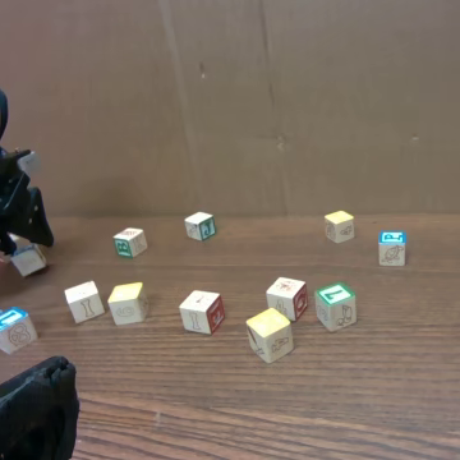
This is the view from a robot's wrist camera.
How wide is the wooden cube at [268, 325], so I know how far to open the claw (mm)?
41
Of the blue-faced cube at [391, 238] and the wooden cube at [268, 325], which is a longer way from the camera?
blue-faced cube
